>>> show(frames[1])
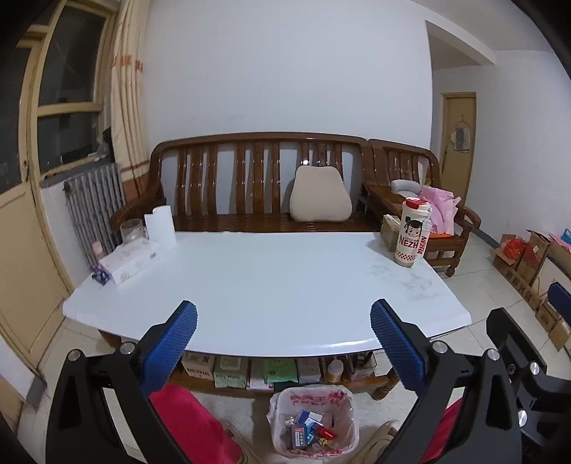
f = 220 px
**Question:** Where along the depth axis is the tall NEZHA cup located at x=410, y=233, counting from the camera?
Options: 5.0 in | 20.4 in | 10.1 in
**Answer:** 20.4 in

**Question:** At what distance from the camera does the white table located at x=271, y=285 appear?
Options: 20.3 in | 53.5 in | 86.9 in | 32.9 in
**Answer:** 20.3 in

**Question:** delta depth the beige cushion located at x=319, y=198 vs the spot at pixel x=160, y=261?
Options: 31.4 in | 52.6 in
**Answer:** 31.4 in

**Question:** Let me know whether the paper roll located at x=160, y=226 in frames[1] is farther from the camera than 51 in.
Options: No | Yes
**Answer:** No

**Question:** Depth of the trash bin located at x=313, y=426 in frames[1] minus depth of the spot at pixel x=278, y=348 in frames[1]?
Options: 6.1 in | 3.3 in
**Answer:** 6.1 in

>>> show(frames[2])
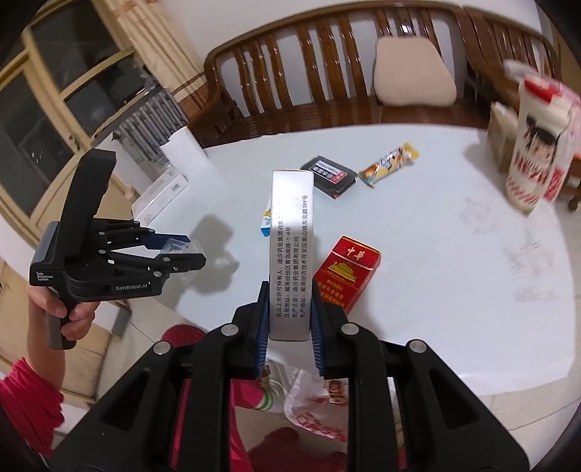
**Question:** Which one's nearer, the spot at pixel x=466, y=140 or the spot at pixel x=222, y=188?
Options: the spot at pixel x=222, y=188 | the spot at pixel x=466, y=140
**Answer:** the spot at pixel x=466, y=140

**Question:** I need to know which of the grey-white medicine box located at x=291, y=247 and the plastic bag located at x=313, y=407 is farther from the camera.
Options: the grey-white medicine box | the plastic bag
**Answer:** the plastic bag

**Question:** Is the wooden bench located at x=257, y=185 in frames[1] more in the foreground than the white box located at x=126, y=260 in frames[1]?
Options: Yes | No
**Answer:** No

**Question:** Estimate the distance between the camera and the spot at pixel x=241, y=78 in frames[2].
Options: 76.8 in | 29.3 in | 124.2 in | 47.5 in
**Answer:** 47.5 in

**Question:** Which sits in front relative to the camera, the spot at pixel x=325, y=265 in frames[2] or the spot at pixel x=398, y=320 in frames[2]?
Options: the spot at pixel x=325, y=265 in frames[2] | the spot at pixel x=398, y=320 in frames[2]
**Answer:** the spot at pixel x=398, y=320 in frames[2]

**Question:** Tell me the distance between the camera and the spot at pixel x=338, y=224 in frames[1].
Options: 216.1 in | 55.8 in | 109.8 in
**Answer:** 55.8 in

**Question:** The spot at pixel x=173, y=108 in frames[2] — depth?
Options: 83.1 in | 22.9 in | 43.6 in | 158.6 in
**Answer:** 43.6 in

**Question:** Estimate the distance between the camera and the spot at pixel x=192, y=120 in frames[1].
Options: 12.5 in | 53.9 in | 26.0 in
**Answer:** 53.9 in

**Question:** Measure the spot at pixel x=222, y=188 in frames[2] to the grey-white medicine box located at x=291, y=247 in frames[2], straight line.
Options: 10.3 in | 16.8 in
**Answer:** 16.8 in

